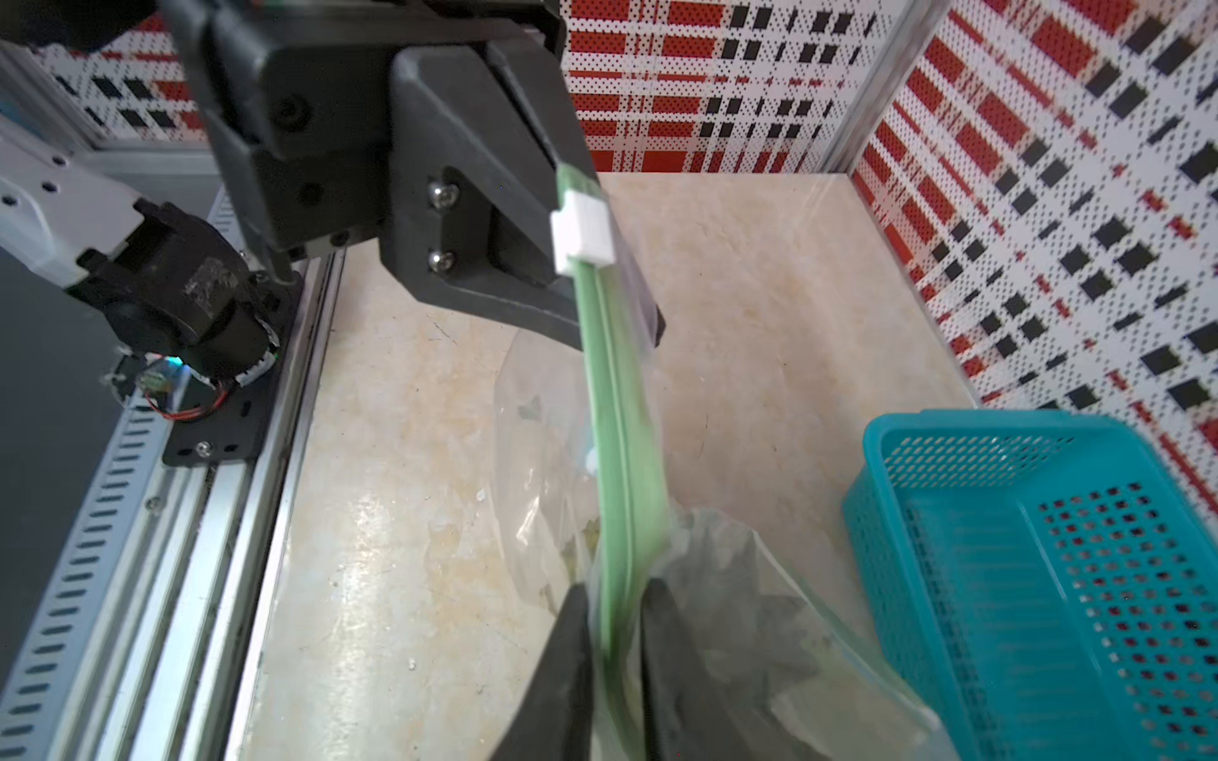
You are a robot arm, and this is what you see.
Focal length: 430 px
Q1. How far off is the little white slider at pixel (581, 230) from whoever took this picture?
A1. 9.1 cm, roughly.

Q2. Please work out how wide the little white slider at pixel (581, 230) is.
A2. Somewhere near 1.3 cm.

